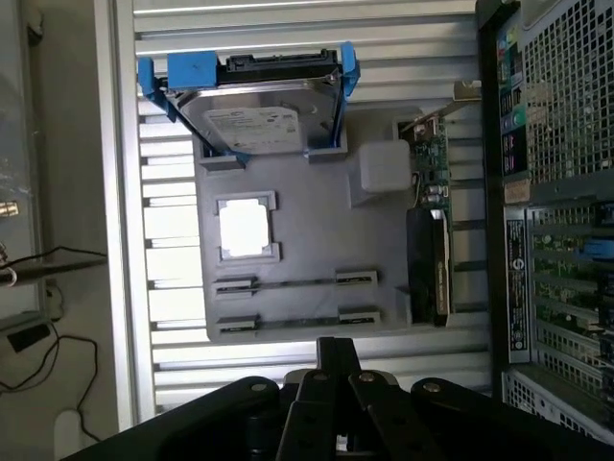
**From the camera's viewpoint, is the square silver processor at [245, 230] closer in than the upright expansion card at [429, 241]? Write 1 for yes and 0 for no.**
0

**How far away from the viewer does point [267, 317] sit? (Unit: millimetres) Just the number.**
352

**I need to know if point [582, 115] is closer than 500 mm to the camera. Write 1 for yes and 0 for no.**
1

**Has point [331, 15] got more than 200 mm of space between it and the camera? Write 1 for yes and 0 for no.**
1

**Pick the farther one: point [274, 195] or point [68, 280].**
point [68, 280]

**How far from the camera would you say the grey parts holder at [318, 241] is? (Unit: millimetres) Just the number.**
351

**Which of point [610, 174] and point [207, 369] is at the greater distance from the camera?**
point [207, 369]

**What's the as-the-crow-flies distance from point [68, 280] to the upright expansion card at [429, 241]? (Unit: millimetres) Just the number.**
1286

